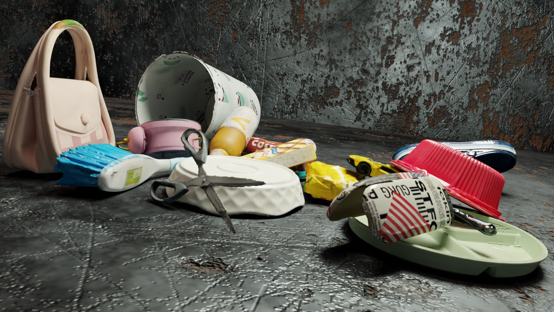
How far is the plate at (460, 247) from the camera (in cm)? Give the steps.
Endpoints: (348, 224), (547, 253)
True size ≈ 25.0 cm
Size in the image = √((547 - 348)² + (253 - 224)²) = 201 px
Focal length ≈ 400 px
Depth = focal length · true size / size in the image = 400 · 25.0 / 201 = 49.8 cm
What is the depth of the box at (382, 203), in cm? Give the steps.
Endpoints: (329, 219), (449, 195)
True size ≈ 13.8 cm
Size in the image = √((449 - 329)² + (219 - 195)²) = 122 px
Depth = focal length · true size / size in the image = 400 · 13.8 / 122 = 45.2 cm
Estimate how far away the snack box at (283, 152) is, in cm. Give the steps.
Endpoints: (246, 157), (310, 139)
True size ≈ 12.3 cm
Size in the image = √((310 - 246)² + (157 - 139)²) = 66 px
Depth = focal length · true size / size in the image = 400 · 12.3 / 66 = 74.5 cm
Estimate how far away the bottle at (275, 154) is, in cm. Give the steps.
Endpoints: (244, 157), (310, 139)
True size ≈ 14.8 cm
Size in the image = √((310 - 244)² + (157 - 139)²) = 68 px
Depth = focal length · true size / size in the image = 400 · 14.8 / 68 = 87.1 cm
